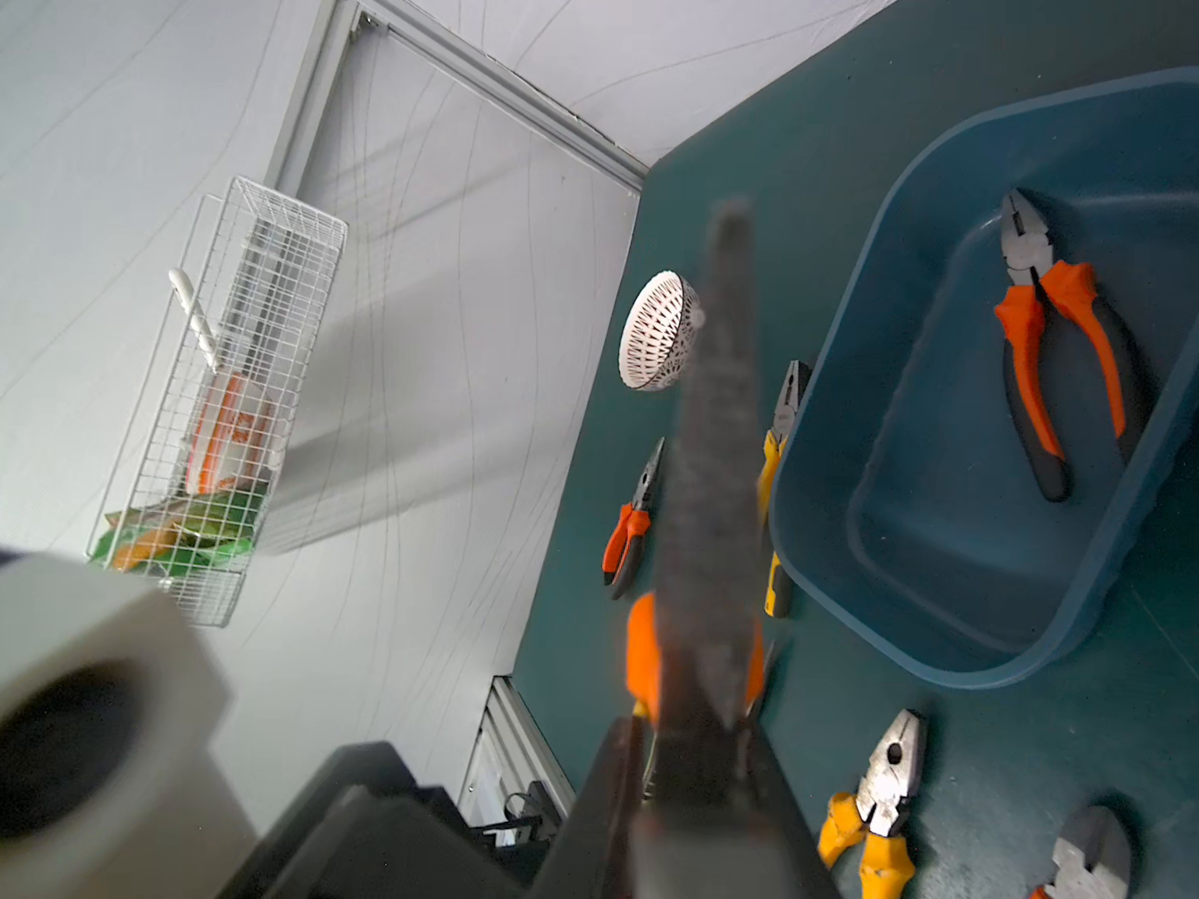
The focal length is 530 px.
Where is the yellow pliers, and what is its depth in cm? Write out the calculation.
Location: (867, 814)
Edge pixels: (826, 818), (905, 824)
Size in pixels = sqrt((905 - 826)^2 + (824 - 818)^2) = 79 px
Physical size: about 3.9 cm
Depth = focal length * physical size / size in pixels = 530 * 3.9 / 79 = 26.2 cm
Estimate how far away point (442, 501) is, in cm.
69.6
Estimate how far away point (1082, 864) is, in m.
0.205
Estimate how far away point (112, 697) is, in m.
0.062
